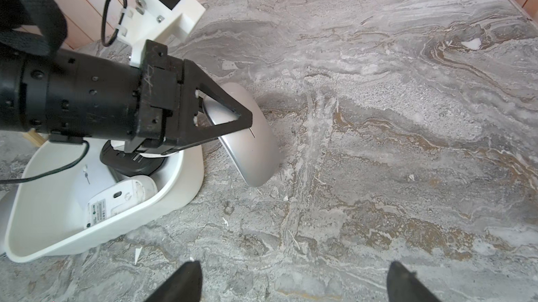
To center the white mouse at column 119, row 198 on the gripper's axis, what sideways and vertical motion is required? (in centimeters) The alignment correction needed for the white mouse at column 119, row 198 in the gripper's frame is 23.0cm left and 11.0cm down.
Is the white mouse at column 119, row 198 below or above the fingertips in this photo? In the photo, the white mouse at column 119, row 198 is above the fingertips.
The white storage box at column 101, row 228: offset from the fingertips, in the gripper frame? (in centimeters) Move the gripper 21.8cm left, 11.0cm down and 12.8cm forward.
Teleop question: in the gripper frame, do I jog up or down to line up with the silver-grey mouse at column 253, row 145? Shift down.
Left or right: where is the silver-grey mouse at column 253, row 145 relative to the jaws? Left, that's it.
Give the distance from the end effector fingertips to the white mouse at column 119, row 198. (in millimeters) 309mm.
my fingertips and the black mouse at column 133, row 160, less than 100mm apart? Nope
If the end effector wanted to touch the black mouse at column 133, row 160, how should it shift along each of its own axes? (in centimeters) In the end effector's own frame, reaching the black mouse at column 133, row 160 takes a move of 23.0cm left, 8.2cm down and 22.0cm forward.
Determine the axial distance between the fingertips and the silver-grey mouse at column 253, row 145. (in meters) Close to 0.157m.
